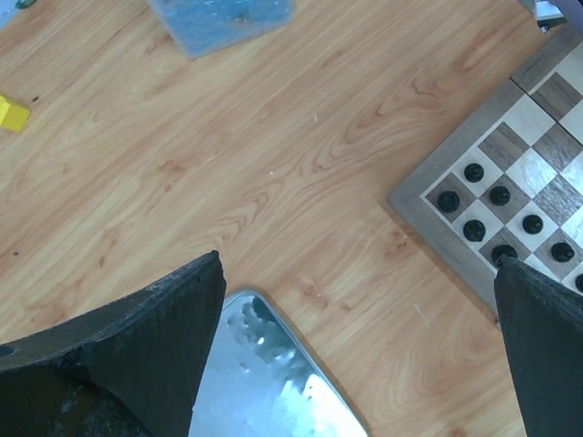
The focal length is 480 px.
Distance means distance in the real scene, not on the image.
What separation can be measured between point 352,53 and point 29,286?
1.273 ft

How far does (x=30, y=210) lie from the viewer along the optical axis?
0.513 metres

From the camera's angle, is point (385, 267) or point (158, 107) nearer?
point (385, 267)

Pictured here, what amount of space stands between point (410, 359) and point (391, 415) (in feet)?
0.166

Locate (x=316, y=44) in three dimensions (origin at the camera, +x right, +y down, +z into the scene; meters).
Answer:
(0.024, -0.162, 0.441)

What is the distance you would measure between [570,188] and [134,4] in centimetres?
44.6

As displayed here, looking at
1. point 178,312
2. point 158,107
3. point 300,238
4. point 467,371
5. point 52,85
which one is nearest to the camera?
point 178,312

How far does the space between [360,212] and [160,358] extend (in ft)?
1.072

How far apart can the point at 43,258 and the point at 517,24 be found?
1.642 feet

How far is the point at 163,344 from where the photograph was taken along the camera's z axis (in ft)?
0.356

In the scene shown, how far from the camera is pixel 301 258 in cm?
43.3

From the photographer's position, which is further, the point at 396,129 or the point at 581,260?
the point at 396,129

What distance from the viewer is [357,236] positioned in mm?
420

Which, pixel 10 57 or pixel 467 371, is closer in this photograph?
pixel 467 371

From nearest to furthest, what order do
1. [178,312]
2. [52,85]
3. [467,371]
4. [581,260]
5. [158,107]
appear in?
[178,312] < [581,260] < [467,371] < [158,107] < [52,85]

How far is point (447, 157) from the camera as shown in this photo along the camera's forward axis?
1.240ft

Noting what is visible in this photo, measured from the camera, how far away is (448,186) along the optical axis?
0.375 m

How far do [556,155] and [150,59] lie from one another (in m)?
0.387

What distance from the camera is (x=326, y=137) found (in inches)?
17.05

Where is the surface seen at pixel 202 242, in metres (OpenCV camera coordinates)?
(-0.081, 0.022, 0.460)

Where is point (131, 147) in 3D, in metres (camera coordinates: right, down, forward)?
(-0.153, -0.069, 0.487)

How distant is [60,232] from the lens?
50.2cm

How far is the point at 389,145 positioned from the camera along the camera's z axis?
41.6 centimetres
